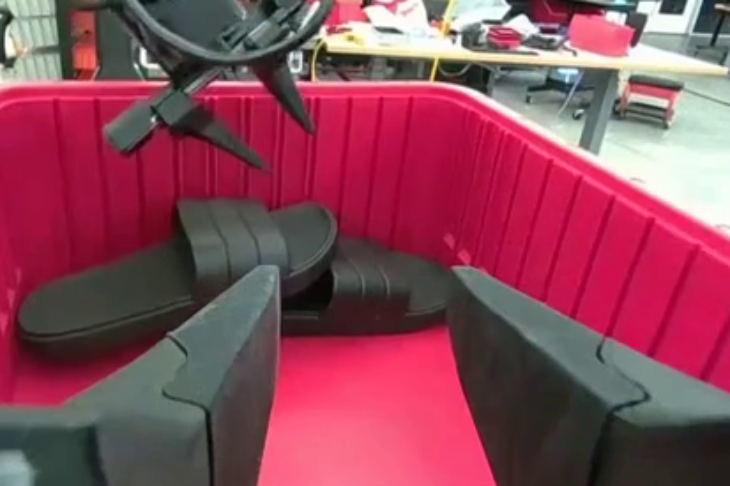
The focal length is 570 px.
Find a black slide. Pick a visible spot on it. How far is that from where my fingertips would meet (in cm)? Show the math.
Where the fingertips would meet: at (362, 287), depth ≈ 10.9 cm
Black slide: at (117, 303), depth ≈ 44.9 cm
Forward = object depth − fingertip depth = 44.9 − 10.9 = 34.0 cm
Right of the fingertips ≈ -15.9 cm
Down from the fingertips ≈ 7.0 cm
Total distance = √(forward² + right² + down²) = √(34.0² + (-15.9)² + 7.0²) = 38.2 cm
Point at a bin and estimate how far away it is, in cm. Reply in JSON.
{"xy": [15, 204], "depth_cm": 44.2}
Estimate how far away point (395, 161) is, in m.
0.552
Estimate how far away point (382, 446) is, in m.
0.394
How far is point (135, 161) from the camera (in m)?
0.485
